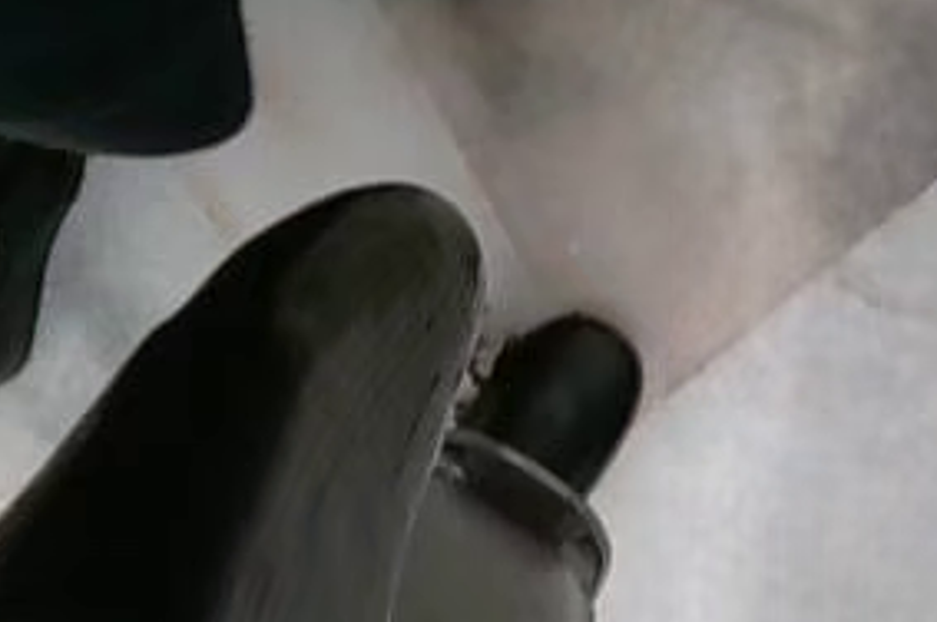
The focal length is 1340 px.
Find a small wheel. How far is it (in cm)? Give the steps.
Location: (561, 388)
Opposite edges: (502, 355), (627, 430)
Span in the image = sqrt((627 - 502)^2 + (430 - 355)^2) = 146 px
Physical span: about 6.8 cm
Depth = focal length * physical span / span in the image = 1340 * 6.8 / 146 = 62.4 cm
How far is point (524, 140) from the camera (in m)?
0.644
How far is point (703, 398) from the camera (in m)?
0.652
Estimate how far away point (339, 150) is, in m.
0.645
